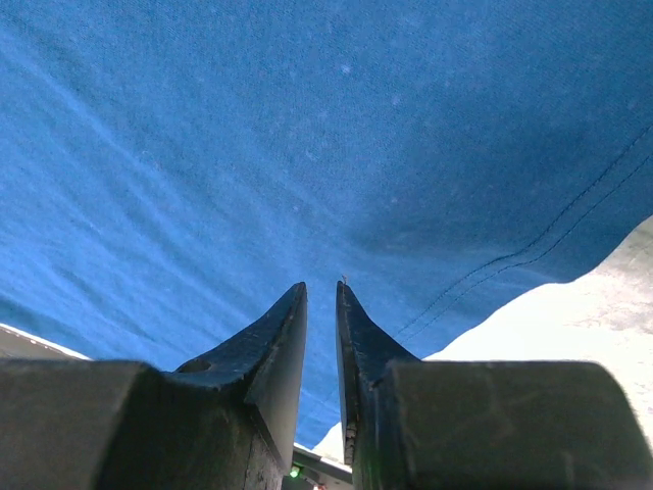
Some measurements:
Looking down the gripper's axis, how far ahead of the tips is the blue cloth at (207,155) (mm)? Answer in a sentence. That'd be 48 mm.
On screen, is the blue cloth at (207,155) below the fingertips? No.
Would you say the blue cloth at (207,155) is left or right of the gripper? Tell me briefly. Left, I think.
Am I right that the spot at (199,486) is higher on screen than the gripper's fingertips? No.
